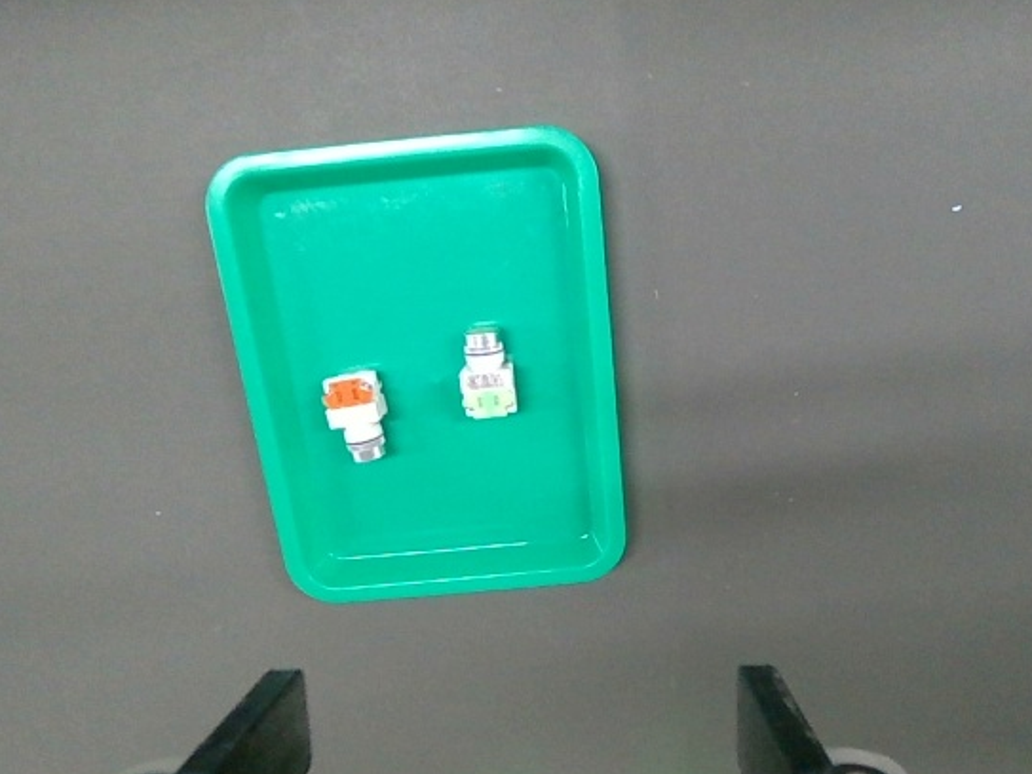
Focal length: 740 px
The width of the green tray is 10 in.
